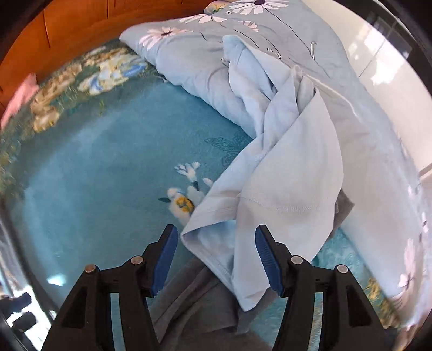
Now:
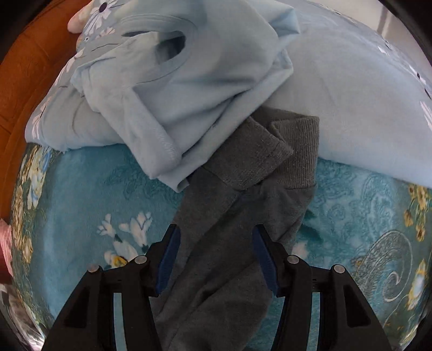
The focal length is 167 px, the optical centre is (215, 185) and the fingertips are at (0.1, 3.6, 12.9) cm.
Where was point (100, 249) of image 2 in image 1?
[169, 182]
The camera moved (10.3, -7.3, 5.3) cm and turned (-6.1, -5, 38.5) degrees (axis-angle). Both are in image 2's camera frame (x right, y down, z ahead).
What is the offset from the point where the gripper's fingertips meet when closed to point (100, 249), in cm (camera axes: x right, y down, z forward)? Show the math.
Match in image 1: (169, 182)
Lens distortion: too large to triangulate
Depth ≈ 16.1 cm
Right of the camera ≈ -14.4 cm
Down from the camera ≈ 8.0 cm
From the fingertips = (right, down, depth) − fingertips = (-14.4, 8.0, 16.1) − (0.1, 3.6, 12.9) = (-14.5, 4.4, 3.2) cm
Would closing now pinch that exact spot? no
